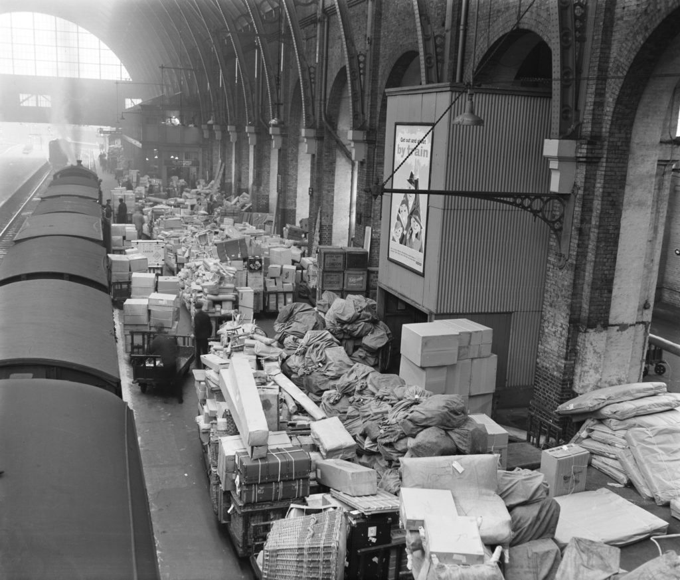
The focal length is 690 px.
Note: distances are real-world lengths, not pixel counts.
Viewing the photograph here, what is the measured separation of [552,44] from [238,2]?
70.3 feet

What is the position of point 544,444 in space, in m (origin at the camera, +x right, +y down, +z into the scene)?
(2.77, 2.10, 9.41)

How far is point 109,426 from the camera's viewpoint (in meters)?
5.12

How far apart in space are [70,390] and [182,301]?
10643 millimetres

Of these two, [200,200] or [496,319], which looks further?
[200,200]

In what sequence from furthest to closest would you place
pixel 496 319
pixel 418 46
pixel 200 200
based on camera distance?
pixel 200 200
pixel 418 46
pixel 496 319

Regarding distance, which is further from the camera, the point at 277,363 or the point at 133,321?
the point at 133,321

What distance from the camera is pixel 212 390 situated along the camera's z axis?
8.85 m

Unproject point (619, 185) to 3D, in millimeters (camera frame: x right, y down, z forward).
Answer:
(3672, -1371, 9117)

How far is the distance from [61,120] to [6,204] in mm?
27018

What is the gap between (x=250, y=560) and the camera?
6.67 m

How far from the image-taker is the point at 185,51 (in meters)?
40.3

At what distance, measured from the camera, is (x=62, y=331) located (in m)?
7.02

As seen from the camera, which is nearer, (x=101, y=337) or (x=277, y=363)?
(x=101, y=337)

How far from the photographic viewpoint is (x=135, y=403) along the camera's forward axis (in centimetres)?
1072

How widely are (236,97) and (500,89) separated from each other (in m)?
23.1

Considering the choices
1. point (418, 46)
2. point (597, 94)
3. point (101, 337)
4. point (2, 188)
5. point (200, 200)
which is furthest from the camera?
point (2, 188)

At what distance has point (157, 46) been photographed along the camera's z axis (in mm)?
47906

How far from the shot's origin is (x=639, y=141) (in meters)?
9.06

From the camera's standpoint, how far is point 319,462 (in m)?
7.11

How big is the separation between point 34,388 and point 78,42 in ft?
211

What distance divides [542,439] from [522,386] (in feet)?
3.62

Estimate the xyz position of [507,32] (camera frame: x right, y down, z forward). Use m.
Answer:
(2.52, -3.87, 10.42)
